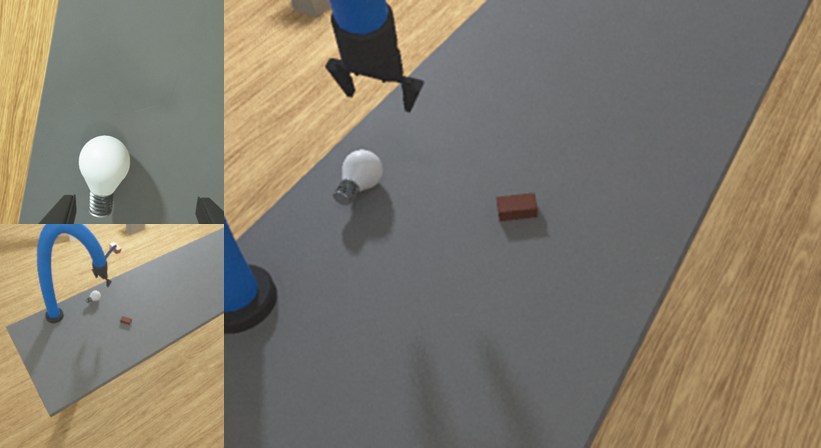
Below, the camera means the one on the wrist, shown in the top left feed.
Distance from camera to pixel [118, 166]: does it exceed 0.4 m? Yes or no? No.
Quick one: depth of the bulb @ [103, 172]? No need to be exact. 0.23 m.
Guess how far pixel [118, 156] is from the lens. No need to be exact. 0.24 m.
